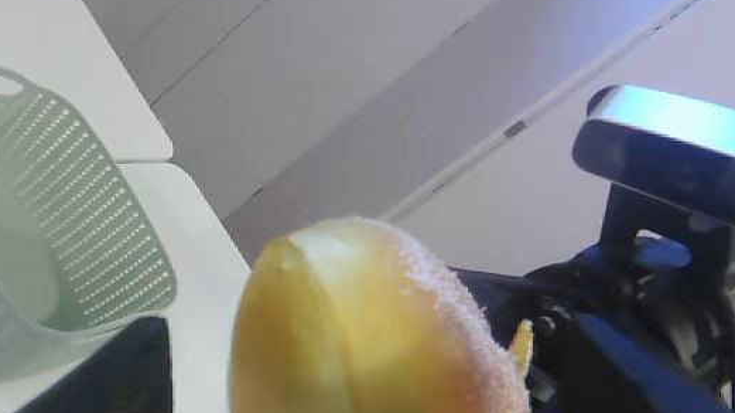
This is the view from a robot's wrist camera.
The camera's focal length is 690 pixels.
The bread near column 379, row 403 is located 1.4 cm from the end effector's fingertips.
